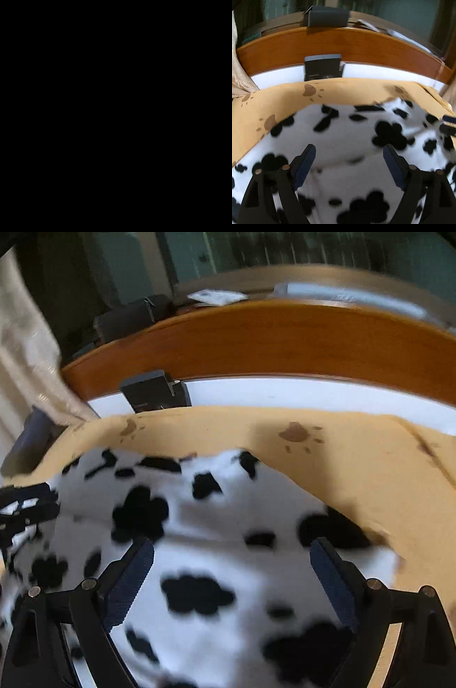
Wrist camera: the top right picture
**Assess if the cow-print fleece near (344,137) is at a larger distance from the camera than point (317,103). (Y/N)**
N

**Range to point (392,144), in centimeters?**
17.1 cm

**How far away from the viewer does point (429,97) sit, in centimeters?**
36.9 cm

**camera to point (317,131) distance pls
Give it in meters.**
0.178 m

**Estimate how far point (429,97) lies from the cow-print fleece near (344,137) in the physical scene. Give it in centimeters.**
45.1 cm

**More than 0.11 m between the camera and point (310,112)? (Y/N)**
Y

